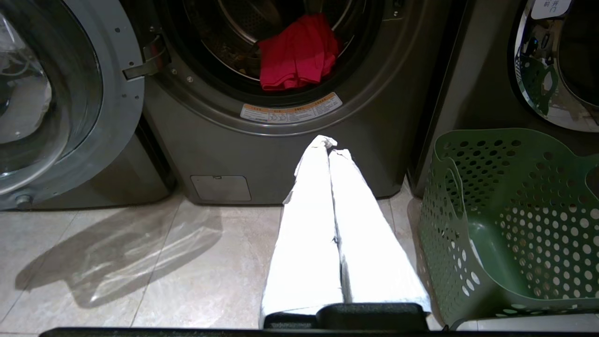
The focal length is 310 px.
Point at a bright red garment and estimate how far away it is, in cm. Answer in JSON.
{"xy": [297, 51], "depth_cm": 74.2}
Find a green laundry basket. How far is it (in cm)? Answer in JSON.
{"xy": [514, 220], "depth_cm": 76.6}
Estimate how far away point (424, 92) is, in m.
0.693
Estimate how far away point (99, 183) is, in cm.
90.4
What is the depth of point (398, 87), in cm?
66.6
